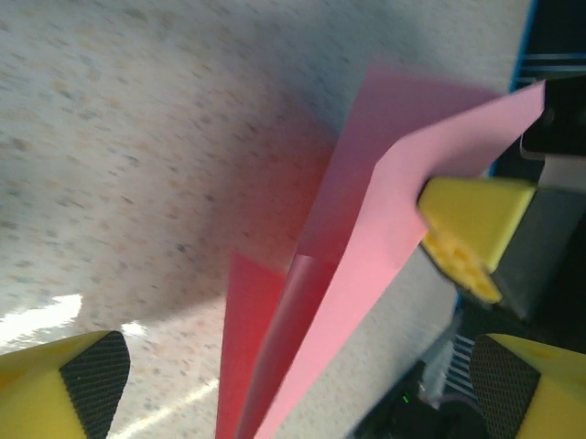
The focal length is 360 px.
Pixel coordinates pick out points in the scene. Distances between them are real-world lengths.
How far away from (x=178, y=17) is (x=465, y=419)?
49.8cm

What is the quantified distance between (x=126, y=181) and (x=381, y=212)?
0.098 meters

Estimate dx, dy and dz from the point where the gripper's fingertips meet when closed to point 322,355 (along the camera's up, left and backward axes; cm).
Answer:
(-1.9, -1.0, -4.5)

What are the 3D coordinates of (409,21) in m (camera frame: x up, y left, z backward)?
(0.150, -0.089, -0.268)

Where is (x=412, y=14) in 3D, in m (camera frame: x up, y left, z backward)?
(0.156, -0.091, -0.269)

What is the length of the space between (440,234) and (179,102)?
0.120 meters

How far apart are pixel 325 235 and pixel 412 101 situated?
69 millimetres

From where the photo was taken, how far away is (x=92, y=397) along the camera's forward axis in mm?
80

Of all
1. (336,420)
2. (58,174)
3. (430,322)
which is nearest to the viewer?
(58,174)

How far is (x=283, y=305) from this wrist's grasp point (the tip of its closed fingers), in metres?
0.041

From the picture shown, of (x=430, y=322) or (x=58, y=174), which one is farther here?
(x=430, y=322)

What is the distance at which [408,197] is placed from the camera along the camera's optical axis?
144 mm

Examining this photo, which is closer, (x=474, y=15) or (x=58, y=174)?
(x=58, y=174)

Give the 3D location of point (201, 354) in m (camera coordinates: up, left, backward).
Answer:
(-0.072, 0.048, -0.188)

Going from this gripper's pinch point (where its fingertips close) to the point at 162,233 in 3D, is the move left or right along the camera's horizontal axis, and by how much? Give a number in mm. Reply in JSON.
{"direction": "left", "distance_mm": 57}

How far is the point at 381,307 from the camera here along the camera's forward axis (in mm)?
371

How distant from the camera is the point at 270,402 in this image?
5.07 inches

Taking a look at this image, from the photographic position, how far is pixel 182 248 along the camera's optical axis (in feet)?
0.532

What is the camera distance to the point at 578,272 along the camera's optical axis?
0.153 metres

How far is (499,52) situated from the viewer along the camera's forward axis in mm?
470

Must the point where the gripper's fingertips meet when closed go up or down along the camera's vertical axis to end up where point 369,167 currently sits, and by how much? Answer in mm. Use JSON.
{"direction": "up", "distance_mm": 54}

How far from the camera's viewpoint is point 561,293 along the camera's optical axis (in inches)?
6.05

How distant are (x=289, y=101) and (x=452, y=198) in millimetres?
98

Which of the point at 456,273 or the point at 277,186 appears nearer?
the point at 456,273

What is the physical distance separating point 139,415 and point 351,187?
145 millimetres

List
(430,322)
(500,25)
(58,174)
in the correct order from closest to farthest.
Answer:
(58,174) < (500,25) < (430,322)

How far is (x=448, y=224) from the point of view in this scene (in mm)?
142
